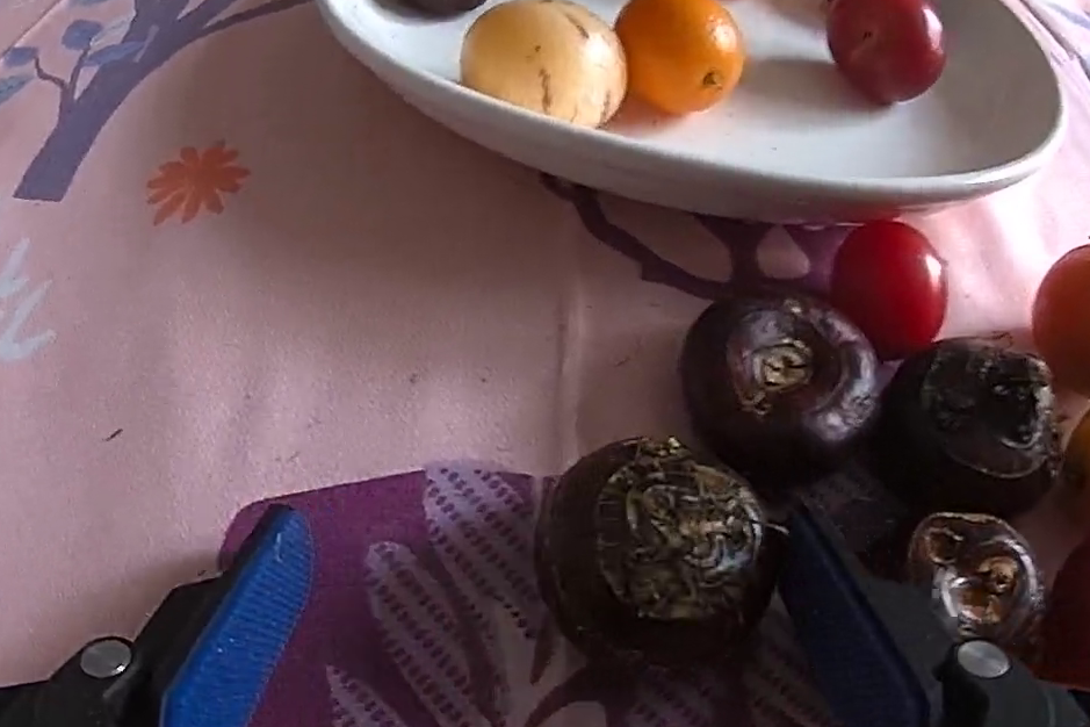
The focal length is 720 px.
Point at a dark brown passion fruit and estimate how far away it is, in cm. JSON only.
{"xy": [655, 549], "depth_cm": 10.1}
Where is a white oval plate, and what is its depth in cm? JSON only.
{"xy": [791, 145], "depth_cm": 19.0}
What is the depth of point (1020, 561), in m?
0.10
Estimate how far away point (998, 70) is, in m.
0.20
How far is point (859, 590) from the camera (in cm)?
8.5
